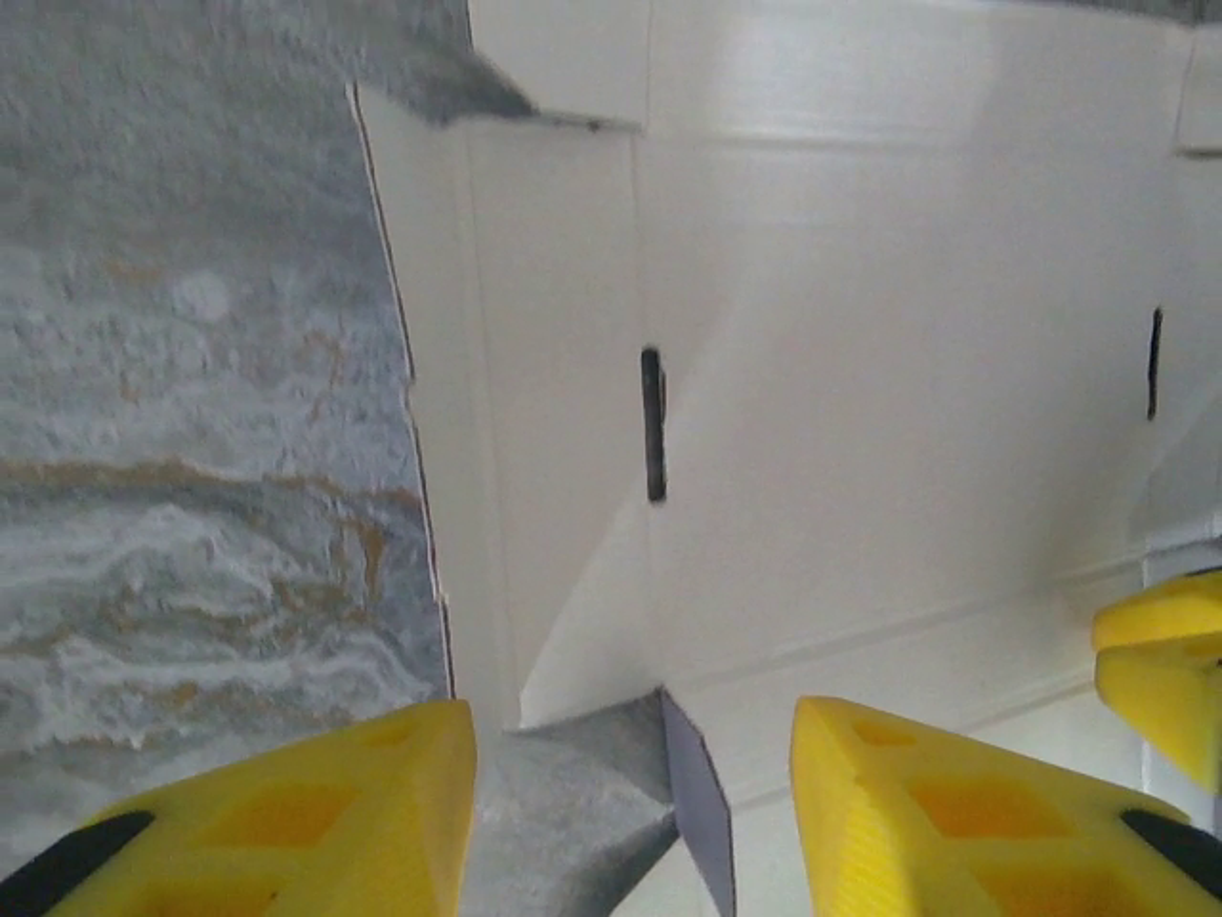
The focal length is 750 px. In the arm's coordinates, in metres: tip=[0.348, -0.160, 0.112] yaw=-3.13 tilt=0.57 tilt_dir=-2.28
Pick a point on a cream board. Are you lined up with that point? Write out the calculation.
Cream board: at (898, 237)
Spot straight below the gripper: (477, 595)
Offset right in the image: about 0.125 m
Offset up in the image: about 0.097 m
Image right, in the arm's axes = (cos(yaw), sin(yaw)) = (cos(-3.13), sin(-3.13)) = (-1.000, -0.012)
Image up, in the arm's axes = (-sin(yaw), cos(yaw)) = (0.012, -1.000)
Move = offset right * image right + offset up * image up = 0.125 * (-1.000, -0.012) + 0.097 * (0.012, -1.000) = (-0.124, -0.099) m
Target = tip + move = (0.348, -0.160) + (-0.124, -0.099) = (0.224, -0.259) m
Distance to move = sqrt((-0.124)^2 + (-0.099)^2) = 0.159 m
Lined up (within 0.02 m)? 0.159 >= 0.02, so no
